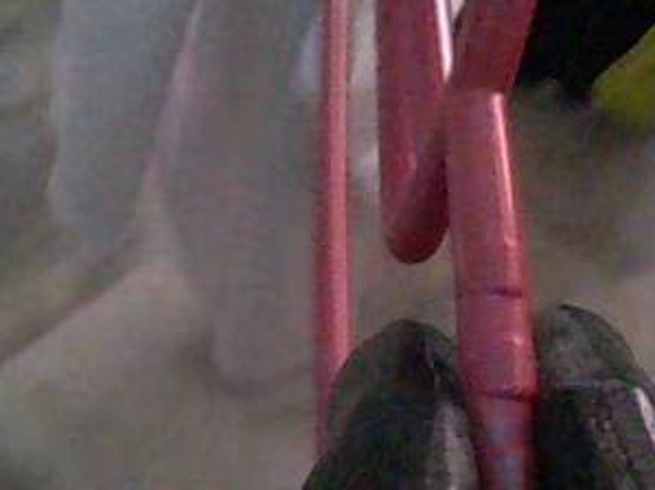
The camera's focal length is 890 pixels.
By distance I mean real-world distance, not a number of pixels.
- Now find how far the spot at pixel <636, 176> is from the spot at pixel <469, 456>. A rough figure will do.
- 105 cm
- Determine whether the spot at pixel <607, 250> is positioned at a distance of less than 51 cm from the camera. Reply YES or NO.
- NO
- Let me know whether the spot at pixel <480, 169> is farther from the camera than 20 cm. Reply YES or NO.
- NO
